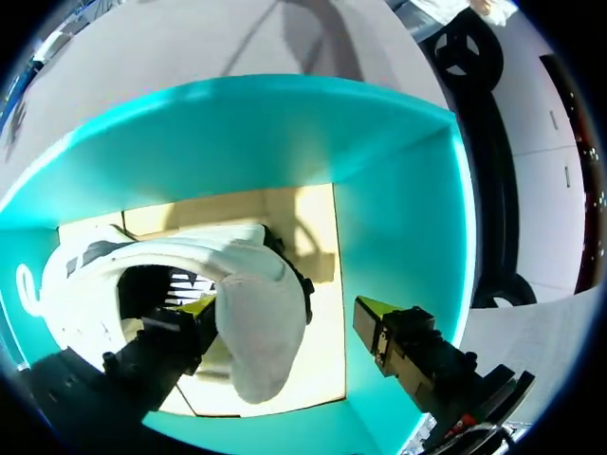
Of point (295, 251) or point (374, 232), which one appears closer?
point (374, 232)

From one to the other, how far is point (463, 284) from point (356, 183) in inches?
4.15

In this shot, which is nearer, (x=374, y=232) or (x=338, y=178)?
(x=374, y=232)

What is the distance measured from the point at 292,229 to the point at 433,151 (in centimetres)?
13.6

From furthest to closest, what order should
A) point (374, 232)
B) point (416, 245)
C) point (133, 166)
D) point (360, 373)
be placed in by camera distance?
1. point (360, 373)
2. point (374, 232)
3. point (416, 245)
4. point (133, 166)

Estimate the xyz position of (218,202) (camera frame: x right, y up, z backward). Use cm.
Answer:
(-6.9, 2.2, -16.7)

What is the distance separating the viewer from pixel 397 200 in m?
0.101

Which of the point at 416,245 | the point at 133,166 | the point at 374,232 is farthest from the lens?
the point at 374,232

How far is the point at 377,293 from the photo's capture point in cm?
13.0

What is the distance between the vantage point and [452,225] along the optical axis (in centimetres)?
6.5

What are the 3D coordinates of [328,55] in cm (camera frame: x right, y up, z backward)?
(4.2, 22.5, -18.9)

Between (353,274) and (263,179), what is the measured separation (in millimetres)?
107

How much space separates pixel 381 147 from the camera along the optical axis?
8.8cm

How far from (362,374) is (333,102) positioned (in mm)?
220

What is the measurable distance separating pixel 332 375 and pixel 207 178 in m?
0.246

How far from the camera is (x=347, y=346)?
0.188 m

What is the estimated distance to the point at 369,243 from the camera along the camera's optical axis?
0.450ft

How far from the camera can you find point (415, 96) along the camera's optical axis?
221 mm

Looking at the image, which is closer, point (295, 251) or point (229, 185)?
point (229, 185)

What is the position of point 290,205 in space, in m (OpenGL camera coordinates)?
(-0.006, 0.020, -0.181)

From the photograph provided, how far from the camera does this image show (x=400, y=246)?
103 millimetres

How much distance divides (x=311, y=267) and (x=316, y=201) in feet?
0.205

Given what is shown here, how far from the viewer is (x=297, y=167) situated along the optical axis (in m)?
0.116
